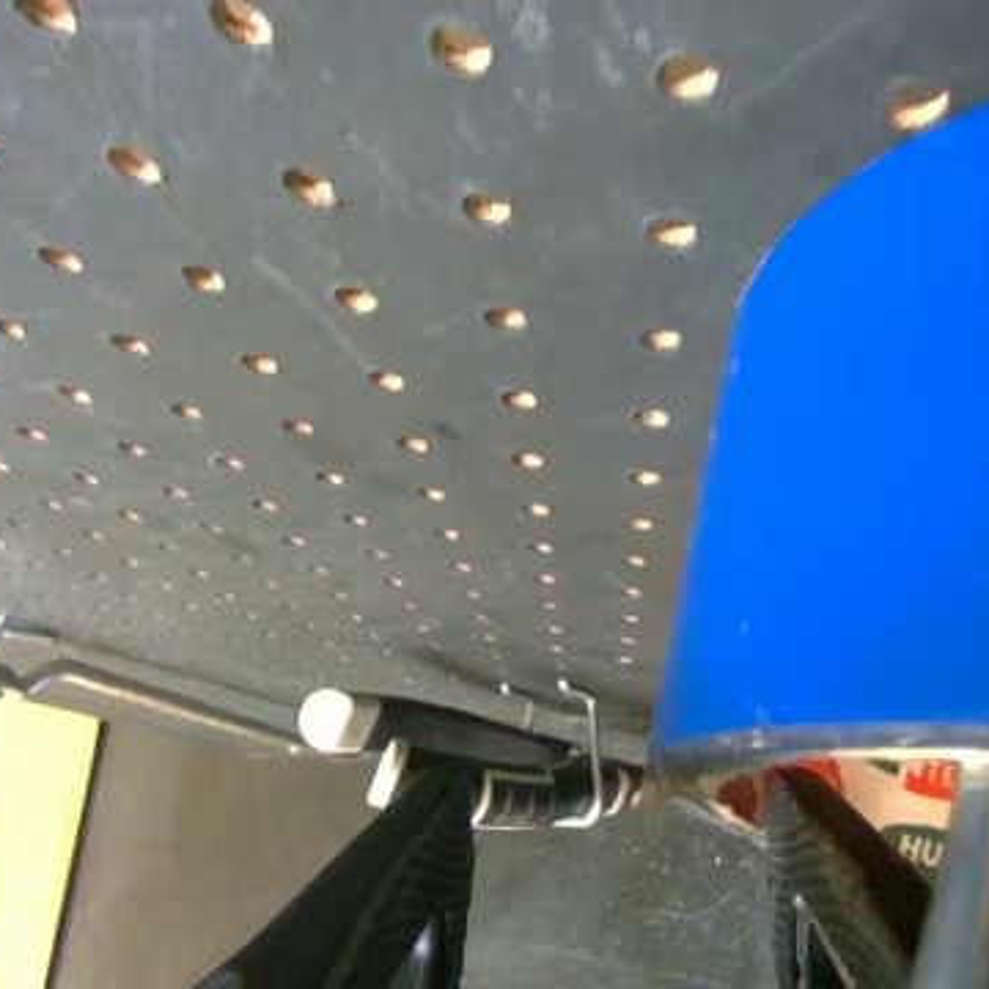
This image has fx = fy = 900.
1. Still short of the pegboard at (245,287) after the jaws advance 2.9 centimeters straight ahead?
yes
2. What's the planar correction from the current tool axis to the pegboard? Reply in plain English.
The end effector points straight at the pegboard after shifting 5.0 centimeters to the left and 4.3 centimeters up.
